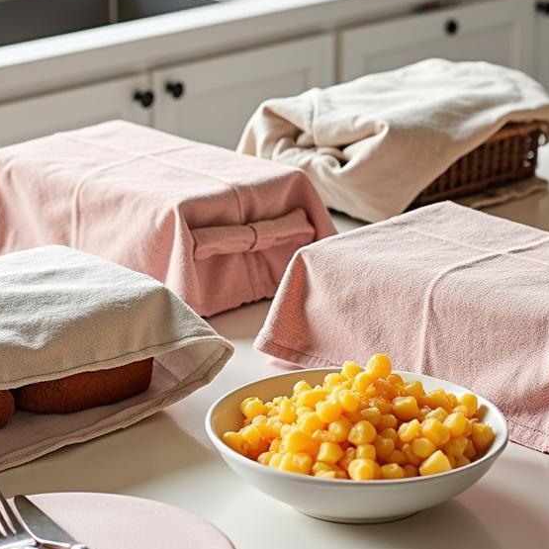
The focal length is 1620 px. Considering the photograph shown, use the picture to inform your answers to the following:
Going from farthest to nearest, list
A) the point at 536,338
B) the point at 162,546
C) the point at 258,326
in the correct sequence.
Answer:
1. the point at 258,326
2. the point at 536,338
3. the point at 162,546

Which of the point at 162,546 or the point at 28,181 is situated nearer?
the point at 162,546

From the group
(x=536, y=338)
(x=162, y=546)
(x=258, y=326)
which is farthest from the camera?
(x=258, y=326)

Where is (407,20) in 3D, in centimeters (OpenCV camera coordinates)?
(26, -49, 311)

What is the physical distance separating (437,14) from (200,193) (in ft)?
5.85

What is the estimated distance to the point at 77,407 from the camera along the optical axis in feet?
4.19

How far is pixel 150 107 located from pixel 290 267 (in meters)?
1.40

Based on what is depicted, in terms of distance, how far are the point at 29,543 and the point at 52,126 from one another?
1.64 metres

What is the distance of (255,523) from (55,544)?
0.17m

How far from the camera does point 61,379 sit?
1.25m

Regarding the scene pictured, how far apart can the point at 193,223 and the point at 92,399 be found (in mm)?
250

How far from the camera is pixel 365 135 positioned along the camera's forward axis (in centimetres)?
172

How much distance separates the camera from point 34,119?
2.59 metres

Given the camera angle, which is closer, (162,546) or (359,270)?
(162,546)

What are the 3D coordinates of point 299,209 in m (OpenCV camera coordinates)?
(0.02, -0.06, 1.56)

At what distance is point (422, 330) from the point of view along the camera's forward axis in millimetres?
1307

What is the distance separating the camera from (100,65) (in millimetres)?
2645

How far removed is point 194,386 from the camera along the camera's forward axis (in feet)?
4.33

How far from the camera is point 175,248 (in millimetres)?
1457

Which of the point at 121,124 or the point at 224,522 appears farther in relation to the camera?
the point at 121,124

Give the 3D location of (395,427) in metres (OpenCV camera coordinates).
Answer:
(0.08, 0.11, 1.12)

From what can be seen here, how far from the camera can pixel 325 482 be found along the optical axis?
3.53ft

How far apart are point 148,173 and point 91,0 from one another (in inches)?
72.0
